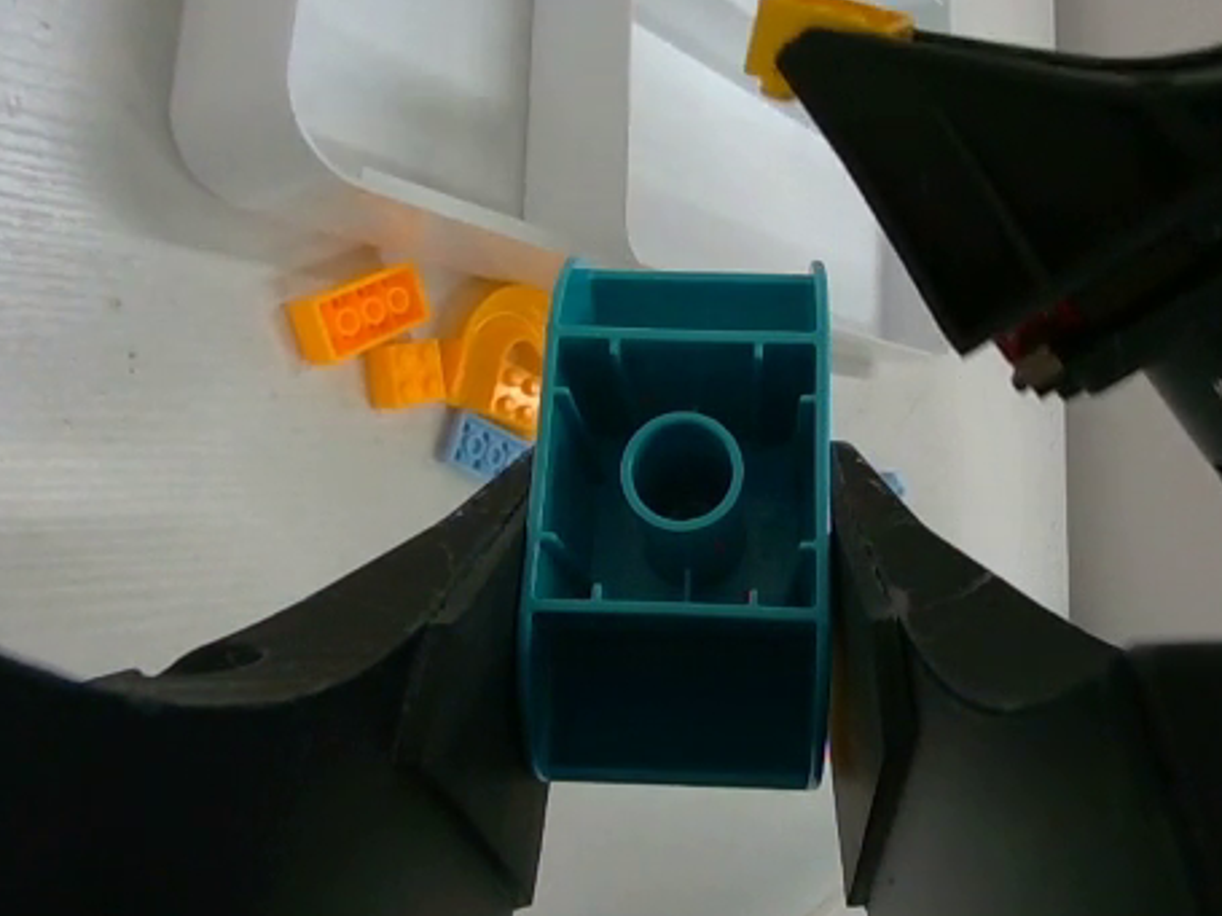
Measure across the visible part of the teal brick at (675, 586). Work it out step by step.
Actual size ≈ 6.4 cm
Endpoints: (671, 783), (683, 273)
Apparent size = √((683 - 671)² + (783 - 273)²) = 510 px
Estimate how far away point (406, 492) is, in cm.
26.9
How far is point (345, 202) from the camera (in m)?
0.220
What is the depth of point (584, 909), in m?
0.318
